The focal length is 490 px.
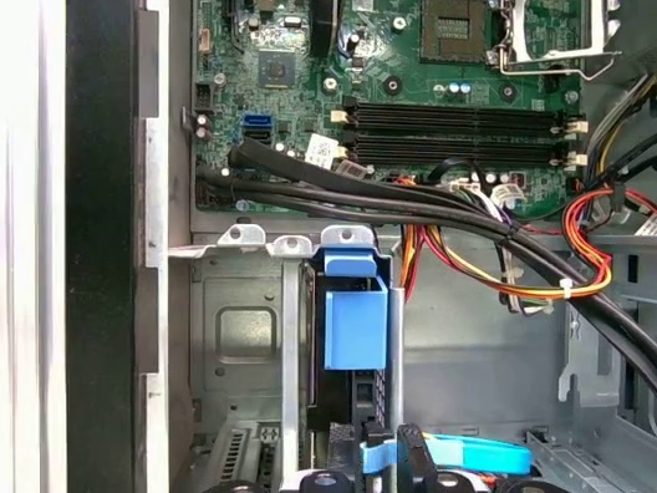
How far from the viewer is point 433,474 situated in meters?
0.113

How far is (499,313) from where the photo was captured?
0.332m

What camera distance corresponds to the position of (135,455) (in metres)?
0.145

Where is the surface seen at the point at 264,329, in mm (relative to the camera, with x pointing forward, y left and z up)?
(316, 41, -53)

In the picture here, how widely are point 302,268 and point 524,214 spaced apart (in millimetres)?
199

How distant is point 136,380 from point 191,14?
9.33 inches

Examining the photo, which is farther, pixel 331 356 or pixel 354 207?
pixel 354 207

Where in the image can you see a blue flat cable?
(473,453)

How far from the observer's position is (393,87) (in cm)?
30.5

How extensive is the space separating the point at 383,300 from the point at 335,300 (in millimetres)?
17

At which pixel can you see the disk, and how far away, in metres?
(345, 375), 0.169 metres

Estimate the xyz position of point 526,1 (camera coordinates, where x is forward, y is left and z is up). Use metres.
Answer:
(0.307, -0.127, 0.156)

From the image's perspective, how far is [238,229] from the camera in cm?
16.2

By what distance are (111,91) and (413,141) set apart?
0.644ft

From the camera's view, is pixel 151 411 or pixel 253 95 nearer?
pixel 151 411

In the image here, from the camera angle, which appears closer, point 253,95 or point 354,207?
point 354,207

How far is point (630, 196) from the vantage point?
27.3 centimetres

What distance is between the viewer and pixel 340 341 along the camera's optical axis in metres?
0.163

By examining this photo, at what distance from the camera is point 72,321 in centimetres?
14.2
